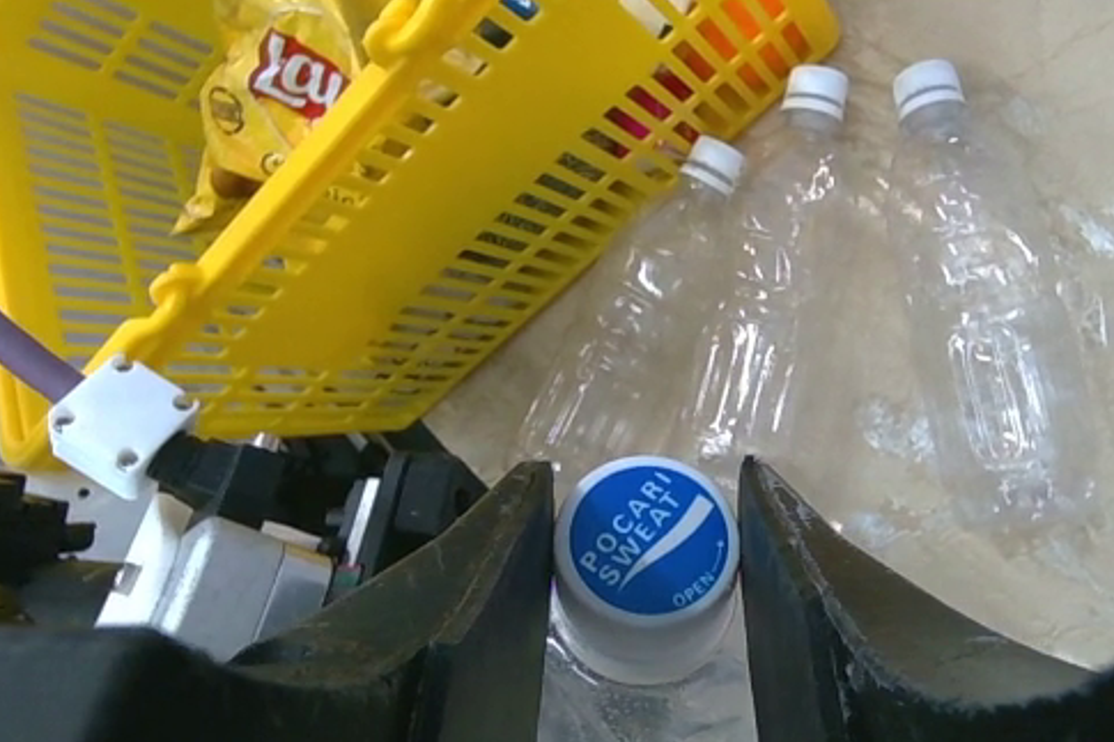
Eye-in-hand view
Which of the bottle cap at (648, 529) and the white cap at (816, 88) is the camera farther from? My answer is the white cap.
Ignore everything else; how wide is the bottle cap at (648, 529)? In millimeters, please. No need to be exact. 26 mm or so.
